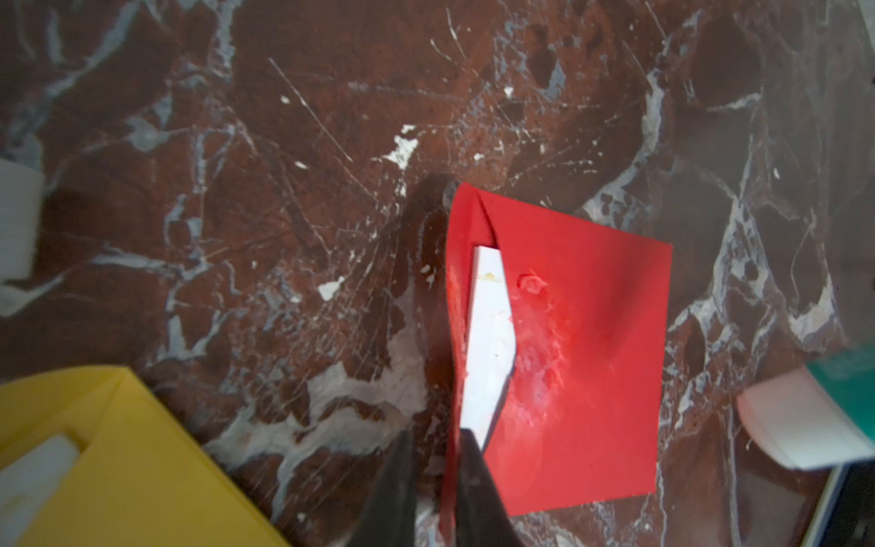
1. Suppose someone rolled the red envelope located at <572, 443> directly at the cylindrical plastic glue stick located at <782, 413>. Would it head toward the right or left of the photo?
Right.
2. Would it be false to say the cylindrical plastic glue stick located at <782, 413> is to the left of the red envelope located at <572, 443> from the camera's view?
Yes.
